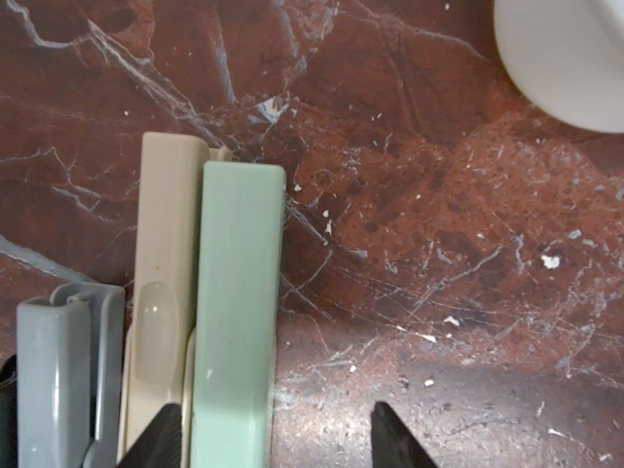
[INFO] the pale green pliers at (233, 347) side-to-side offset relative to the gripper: Left by 1.4 cm
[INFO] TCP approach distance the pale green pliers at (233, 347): 2.6 cm
